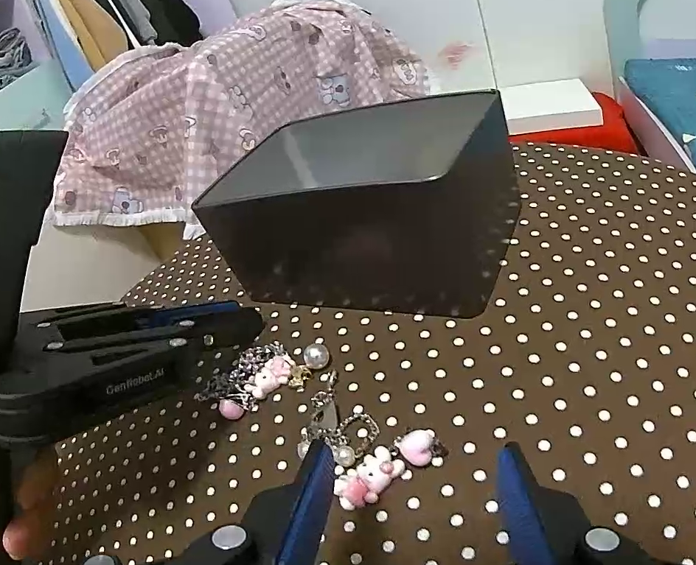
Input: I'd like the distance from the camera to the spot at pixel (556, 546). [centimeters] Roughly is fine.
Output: 7 cm
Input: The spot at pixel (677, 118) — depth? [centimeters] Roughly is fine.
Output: 78 cm
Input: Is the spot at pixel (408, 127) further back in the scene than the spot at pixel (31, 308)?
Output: nope
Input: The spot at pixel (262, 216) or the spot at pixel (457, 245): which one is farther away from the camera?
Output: the spot at pixel (262, 216)
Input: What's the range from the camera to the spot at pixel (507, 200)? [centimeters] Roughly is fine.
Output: 21 cm
